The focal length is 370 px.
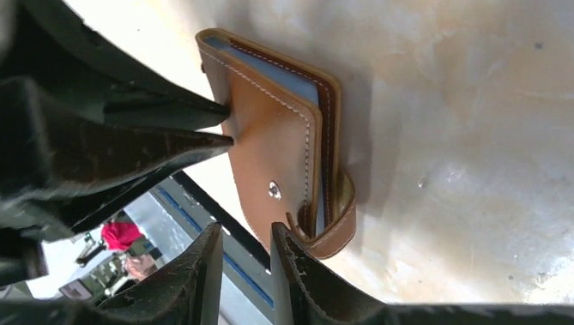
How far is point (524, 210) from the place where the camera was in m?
0.104

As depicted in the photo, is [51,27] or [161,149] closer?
[51,27]

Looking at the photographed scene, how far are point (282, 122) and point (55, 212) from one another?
0.258 ft

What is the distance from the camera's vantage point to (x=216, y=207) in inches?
13.07

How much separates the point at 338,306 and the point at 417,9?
0.072 m

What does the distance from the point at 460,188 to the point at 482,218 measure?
0.011m

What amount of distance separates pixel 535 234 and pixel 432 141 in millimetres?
37

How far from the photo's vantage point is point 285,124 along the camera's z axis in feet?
0.433

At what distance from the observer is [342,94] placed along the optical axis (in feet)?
0.424

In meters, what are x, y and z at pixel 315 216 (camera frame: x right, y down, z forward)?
(0.010, 0.021, 0.141)

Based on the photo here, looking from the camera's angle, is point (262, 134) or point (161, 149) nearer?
point (161, 149)

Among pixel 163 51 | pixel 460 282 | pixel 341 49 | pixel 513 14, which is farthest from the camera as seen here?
pixel 163 51

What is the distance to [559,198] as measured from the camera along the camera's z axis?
0.095 metres

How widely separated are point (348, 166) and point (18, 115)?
11.4 cm

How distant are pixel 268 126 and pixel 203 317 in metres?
0.077

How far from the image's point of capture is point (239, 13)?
14.5 centimetres

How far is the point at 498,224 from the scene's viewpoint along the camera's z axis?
112 mm

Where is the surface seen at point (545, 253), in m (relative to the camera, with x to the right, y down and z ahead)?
(0.071, 0.025, 0.106)

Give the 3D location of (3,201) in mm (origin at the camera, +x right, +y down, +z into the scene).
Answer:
(-49, 7, 60)

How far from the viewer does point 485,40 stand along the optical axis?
0.087m

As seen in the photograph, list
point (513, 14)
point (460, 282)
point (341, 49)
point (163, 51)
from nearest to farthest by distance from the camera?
point (513, 14) → point (341, 49) → point (460, 282) → point (163, 51)

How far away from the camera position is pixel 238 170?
0.624ft
